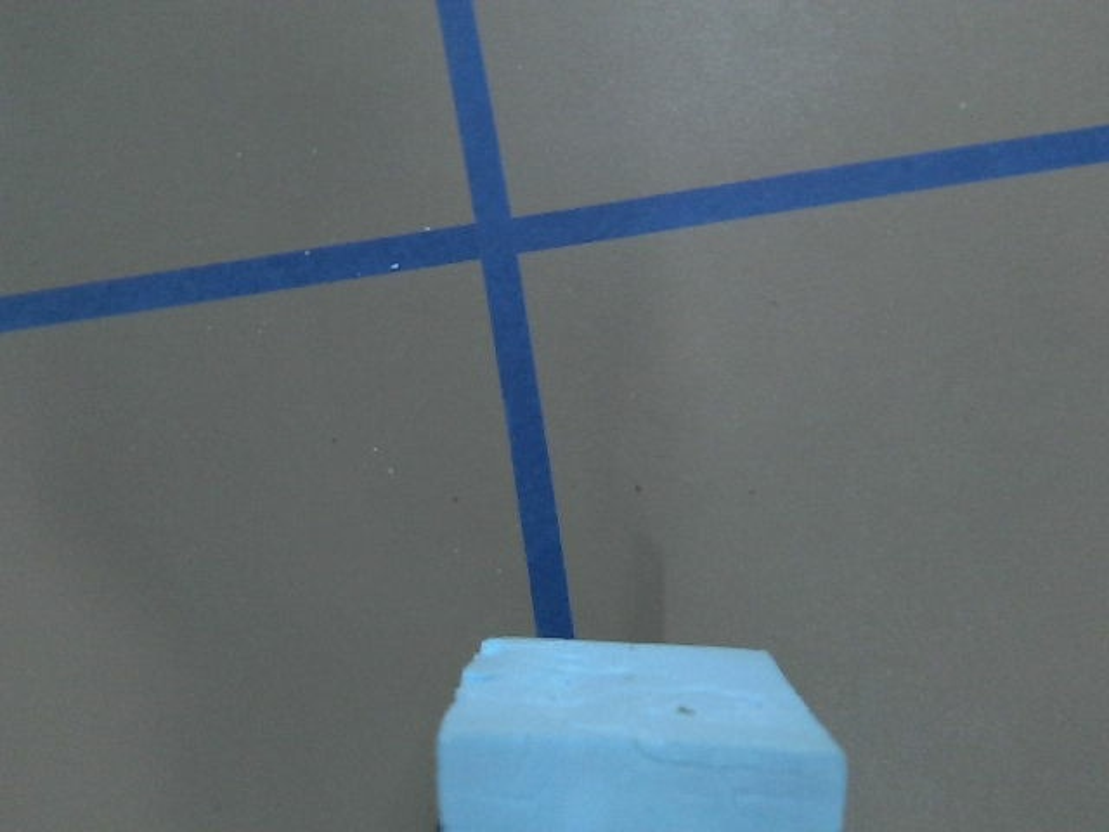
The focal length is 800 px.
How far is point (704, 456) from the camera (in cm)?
21.6
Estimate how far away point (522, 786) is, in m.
0.106
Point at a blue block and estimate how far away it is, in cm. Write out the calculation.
Location: (564, 735)
Edges: (439, 734), (829, 734)
Apparent size = 829 - 439 = 390 px
Real size ≈ 5.4 cm
Distance = focal length · real size / apparent size = 800 · 5.4 / 390 = 11.1 cm
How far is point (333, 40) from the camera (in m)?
0.224
